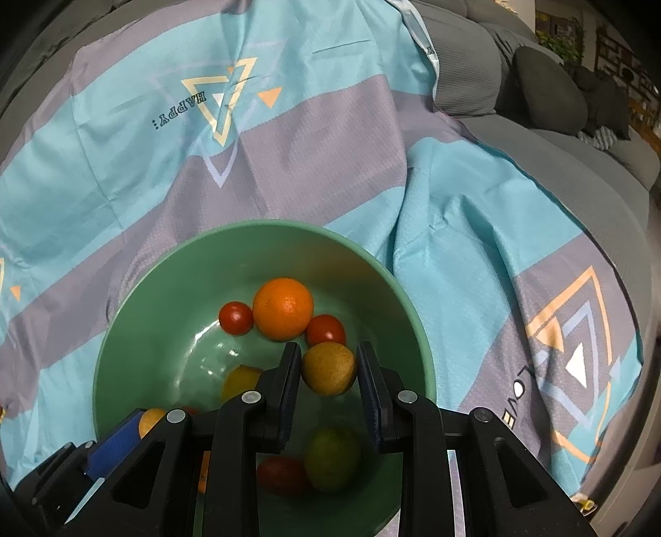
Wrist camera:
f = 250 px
### Work out how far pixel 387,327 is from the camera's viewpoint. Answer in a sentence.
The z-distance from the camera to pixel 387,327 is 13.7 centimeters.

### In terms of depth, which comes first from the camera: pixel 400,348 or pixel 450,265? Answer in a sentence.
Weighing pixel 400,348 against pixel 450,265 for camera distance, the nearer is pixel 400,348.

### How far does pixel 496,289 lie from the point of view of this shot? Answer in a sentence.
Judging by eye, pixel 496,289 is 19.8 centimeters from the camera.

### how far is it pixel 400,348 to pixel 450,265
Answer in a sentence.
The actual distance between pixel 400,348 and pixel 450,265 is close to 13.5 centimeters.

### Could you check if pixel 213,136 is closer to the camera than 40 centimeters?
yes

### Of the two, pixel 267,436 and pixel 444,207, which one is farther back? Answer in a sentence.
Comparing pixel 444,207 and pixel 267,436, the more distant object is pixel 444,207.

### What distance is there between pixel 444,207 and pixel 267,436? Answer in a sentence.
Measured point to point, pixel 444,207 and pixel 267,436 are 26.7 centimeters apart.

